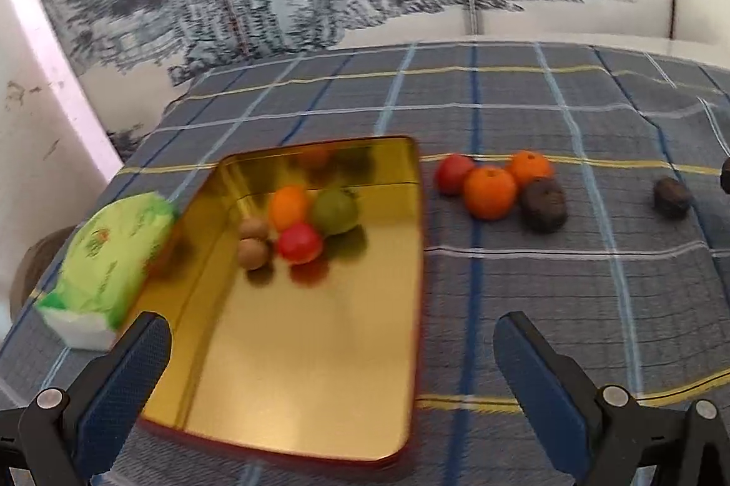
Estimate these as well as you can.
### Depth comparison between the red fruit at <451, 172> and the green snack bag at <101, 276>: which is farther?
the red fruit

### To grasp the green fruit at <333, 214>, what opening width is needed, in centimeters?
3.6 cm

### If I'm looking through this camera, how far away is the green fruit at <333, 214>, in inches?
11.0 in

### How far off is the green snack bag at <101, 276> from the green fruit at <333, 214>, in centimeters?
18.1 cm

